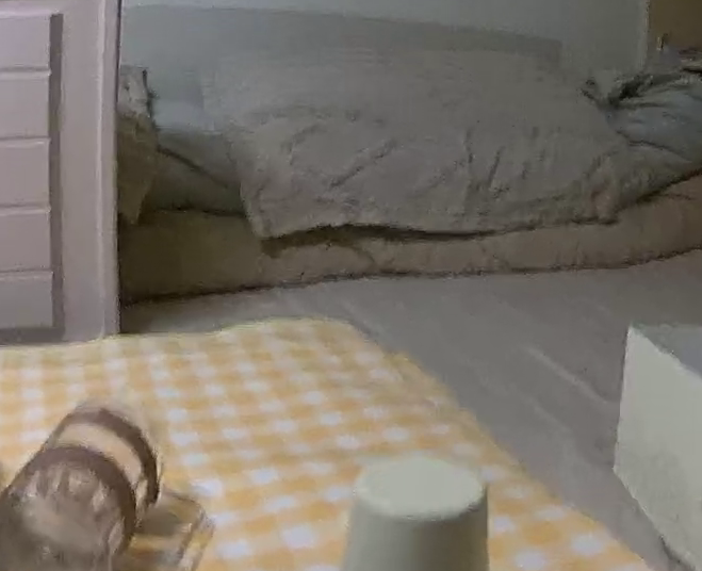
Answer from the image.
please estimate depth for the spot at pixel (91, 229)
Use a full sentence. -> From the viewpoint of this photo, the spot at pixel (91, 229) is 816 millimeters away.
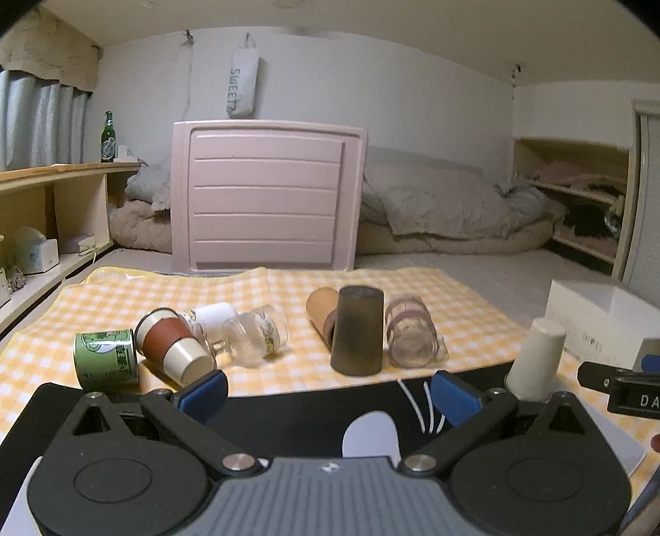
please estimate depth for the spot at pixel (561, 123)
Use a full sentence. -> From the viewpoint of this photo, the spot at pixel (561, 123) is 1034 millimeters away.
